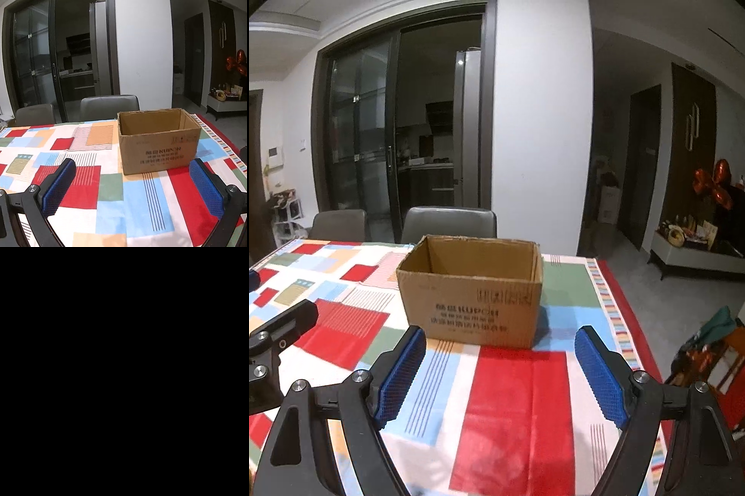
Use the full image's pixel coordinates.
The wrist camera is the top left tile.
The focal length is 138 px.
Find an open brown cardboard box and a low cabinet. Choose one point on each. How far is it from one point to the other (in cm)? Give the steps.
Open brown cardboard box: pixel (157, 141), depth ≈ 35.1 cm
Low cabinet: pixel (238, 104), depth ≈ 205.3 cm
Gap across the image ≈ 198.3 cm
Depth gap = 205.3 − 35.1 = 170.2 cm
Distance = √(gap across the image² + depth gap²) = √(198.3² + 170.2²) = 261.3 cm
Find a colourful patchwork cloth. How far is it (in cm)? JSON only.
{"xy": [89, 169], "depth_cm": 42.7}
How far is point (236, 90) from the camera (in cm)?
207.8
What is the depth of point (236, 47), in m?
1.918
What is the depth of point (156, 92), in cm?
149.9
